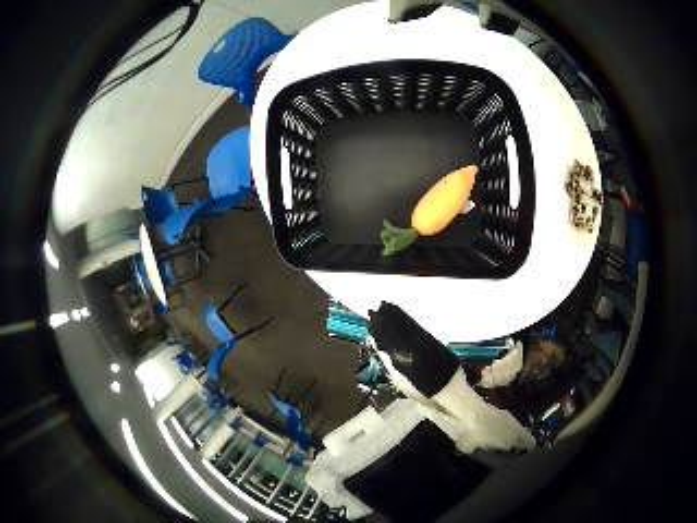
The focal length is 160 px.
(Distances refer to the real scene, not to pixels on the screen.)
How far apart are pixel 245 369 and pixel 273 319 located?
6.622 feet

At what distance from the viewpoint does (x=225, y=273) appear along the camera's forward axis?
6.072ft

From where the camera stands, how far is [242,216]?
1.522 metres

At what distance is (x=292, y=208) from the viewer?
27.4 cm

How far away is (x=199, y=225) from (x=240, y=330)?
5.368 ft

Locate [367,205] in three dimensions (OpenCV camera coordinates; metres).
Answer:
(0.043, -0.101, 0.315)

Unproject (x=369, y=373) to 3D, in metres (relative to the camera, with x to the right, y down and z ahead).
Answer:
(0.102, 0.490, 0.599)

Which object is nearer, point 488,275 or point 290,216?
point 488,275

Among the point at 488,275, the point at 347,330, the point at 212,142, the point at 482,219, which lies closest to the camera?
the point at 488,275

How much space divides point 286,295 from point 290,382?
1692 mm

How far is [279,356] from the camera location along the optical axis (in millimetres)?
1971

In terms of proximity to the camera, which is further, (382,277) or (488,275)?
(382,277)

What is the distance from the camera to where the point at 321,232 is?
0.360m

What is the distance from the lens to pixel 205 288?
2153 millimetres

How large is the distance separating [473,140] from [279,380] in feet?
9.158

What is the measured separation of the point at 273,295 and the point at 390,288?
160.8 cm

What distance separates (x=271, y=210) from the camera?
0.231 m

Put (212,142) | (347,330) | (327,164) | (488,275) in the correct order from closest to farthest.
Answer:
(488,275) < (327,164) < (347,330) < (212,142)

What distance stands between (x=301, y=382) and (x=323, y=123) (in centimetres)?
283.1

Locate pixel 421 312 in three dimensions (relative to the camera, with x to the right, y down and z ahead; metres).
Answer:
(0.174, 0.127, 0.345)

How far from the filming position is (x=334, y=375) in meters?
1.773

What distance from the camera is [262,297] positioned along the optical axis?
1.728 metres
